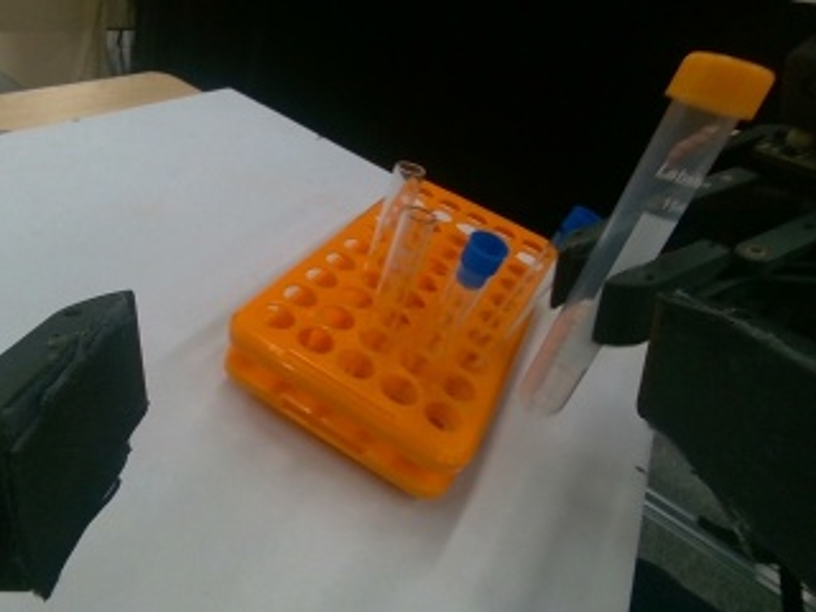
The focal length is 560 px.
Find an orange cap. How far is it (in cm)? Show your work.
Position in the image: (722, 82)
Edge pixels: (679, 69), (763, 98)
Span in the image = √((763 − 679)² + (98 − 69)²) = 89 px
Actual span ≈ 2.1 cm
Depth = focal length × actual span / span in the image = 560 × 2.1 / 89 = 13.2 cm
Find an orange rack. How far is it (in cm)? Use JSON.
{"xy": [404, 416], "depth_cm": 23.8}
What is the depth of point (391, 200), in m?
0.282
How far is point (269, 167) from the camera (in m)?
0.487
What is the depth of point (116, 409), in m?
0.086
